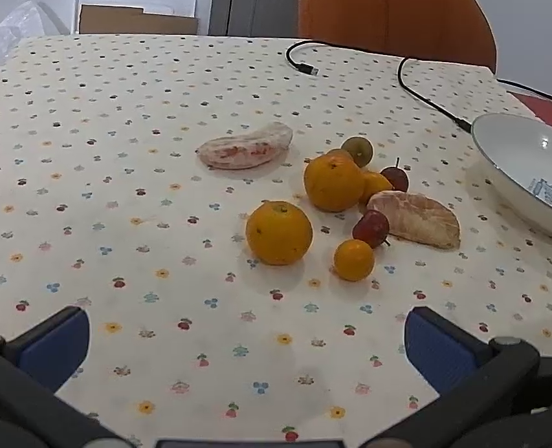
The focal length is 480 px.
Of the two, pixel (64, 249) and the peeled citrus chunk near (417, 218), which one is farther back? the peeled citrus chunk near (417, 218)
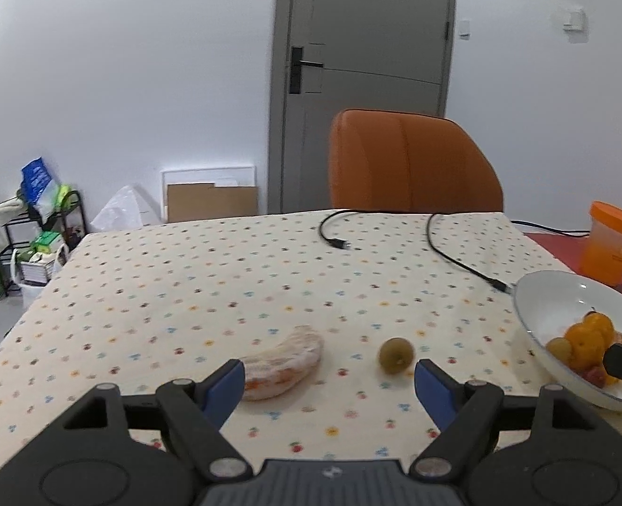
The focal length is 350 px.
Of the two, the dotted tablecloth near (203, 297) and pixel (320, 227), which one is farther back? pixel (320, 227)
